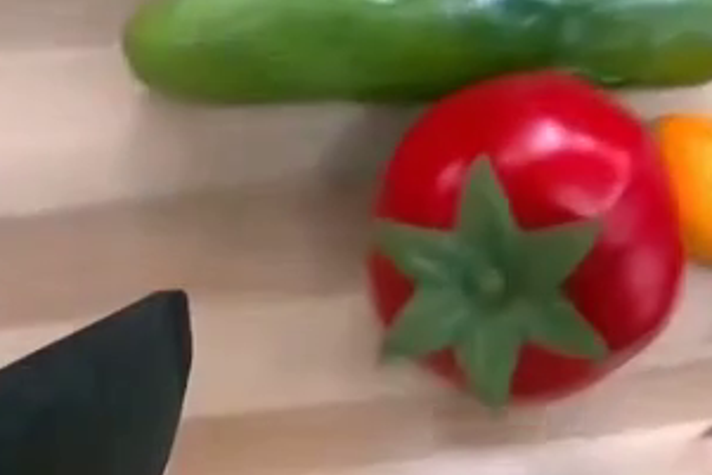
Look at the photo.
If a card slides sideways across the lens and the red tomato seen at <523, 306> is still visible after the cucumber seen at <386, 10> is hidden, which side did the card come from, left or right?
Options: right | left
left
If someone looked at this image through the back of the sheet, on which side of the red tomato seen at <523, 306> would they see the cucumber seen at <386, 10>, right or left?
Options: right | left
right
